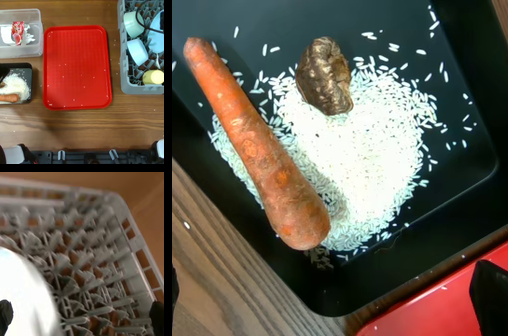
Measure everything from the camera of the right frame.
The forward distance from the fingertips along the approach axis to the orange carrot located at (260, 158) is 9.2 cm.
Distance from the claw tips to the black tray located at (467, 201) is estimated at 17.1 cm.
The gripper's remaining advance to be level with the brown food scrap located at (324, 74) is 9.6 cm.
Laterally, the orange carrot located at (260, 158) lies away from the gripper tips by 3.8 cm to the left.
In the gripper's frame, the brown food scrap located at (324, 74) sits relative to its pointing line, up or down, at 4.7 cm up.
